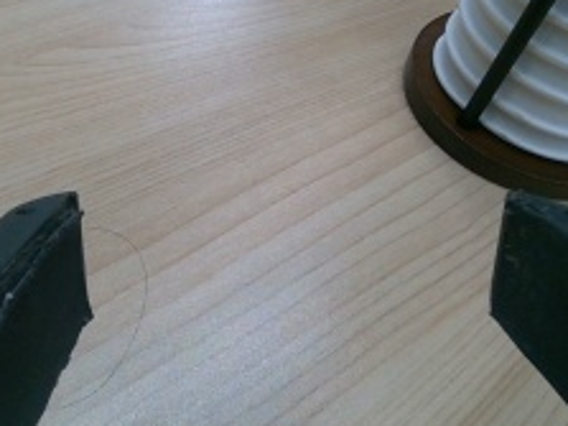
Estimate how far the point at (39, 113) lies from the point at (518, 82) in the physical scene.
Looks like 18 cm.

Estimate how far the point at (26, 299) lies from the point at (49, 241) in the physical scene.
Looks like 1 cm.

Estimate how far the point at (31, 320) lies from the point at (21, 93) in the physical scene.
Looks like 16 cm.

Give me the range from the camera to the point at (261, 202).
Its depth is about 20 cm.

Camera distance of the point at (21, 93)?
Estimated at 21 cm.

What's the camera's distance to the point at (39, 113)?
Roughly 20 cm.

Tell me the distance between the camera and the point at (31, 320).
8 cm, roughly.

